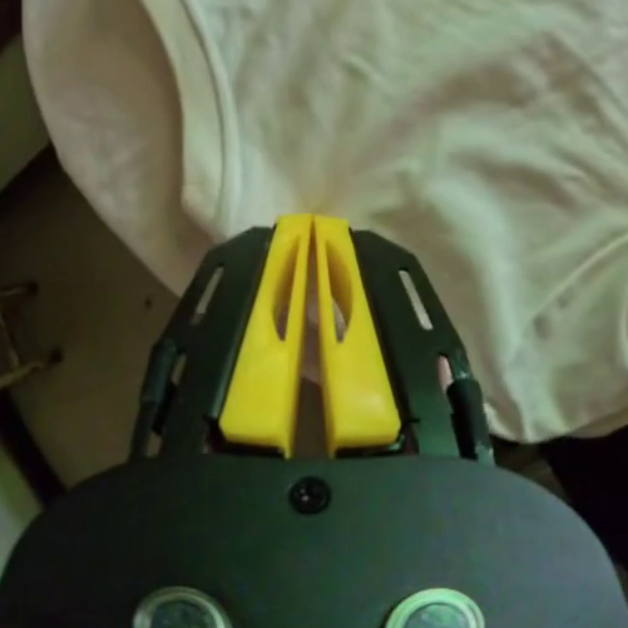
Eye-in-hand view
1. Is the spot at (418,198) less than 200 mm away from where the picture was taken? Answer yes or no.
yes
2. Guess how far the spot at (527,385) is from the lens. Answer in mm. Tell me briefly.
About 160 mm from the camera.
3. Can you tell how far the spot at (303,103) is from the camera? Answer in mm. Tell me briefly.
Close to 135 mm.
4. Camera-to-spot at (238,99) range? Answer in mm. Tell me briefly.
About 137 mm.
